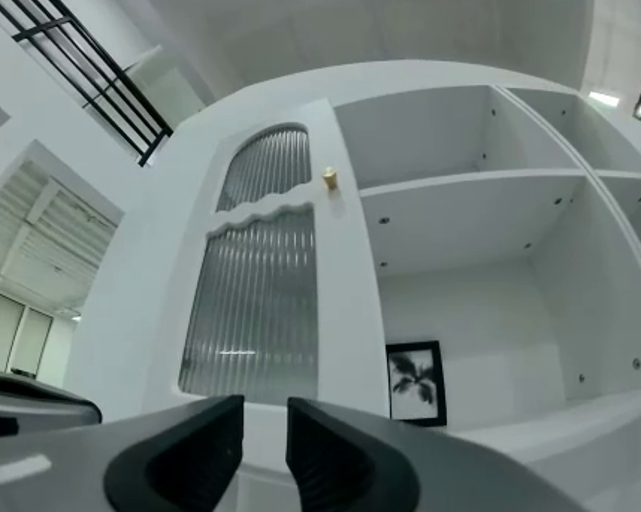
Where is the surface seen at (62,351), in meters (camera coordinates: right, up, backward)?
(-6.093, -2.139, -2.837)

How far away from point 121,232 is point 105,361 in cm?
87.3

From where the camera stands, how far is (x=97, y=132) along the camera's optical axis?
0.97m

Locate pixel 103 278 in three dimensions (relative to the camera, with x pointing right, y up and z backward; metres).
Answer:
(-1.150, -0.084, -0.857)

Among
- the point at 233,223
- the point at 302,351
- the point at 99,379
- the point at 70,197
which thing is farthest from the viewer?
the point at 70,197

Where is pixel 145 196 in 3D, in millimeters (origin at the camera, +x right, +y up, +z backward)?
(-1113, 438, -1191)

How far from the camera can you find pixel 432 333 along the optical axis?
412 mm

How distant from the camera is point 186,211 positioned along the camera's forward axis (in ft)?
2.90

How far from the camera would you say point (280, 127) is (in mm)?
472

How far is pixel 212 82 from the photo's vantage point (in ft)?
8.53

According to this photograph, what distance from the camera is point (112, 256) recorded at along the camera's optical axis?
944mm

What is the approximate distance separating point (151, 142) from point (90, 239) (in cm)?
116.0

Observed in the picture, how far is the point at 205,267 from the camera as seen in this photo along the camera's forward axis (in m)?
0.30

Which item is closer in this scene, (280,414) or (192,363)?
(280,414)

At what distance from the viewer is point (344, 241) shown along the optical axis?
0.842 feet

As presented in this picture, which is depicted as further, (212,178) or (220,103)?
(220,103)

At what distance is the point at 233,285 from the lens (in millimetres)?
274

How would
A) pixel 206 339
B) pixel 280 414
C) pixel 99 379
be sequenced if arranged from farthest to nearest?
pixel 99 379 > pixel 206 339 > pixel 280 414

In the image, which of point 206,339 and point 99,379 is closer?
point 206,339

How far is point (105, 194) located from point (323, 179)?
1.56 metres

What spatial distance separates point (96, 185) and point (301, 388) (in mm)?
1682

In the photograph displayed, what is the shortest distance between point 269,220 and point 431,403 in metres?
0.41

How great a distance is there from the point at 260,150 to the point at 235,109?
146.0cm
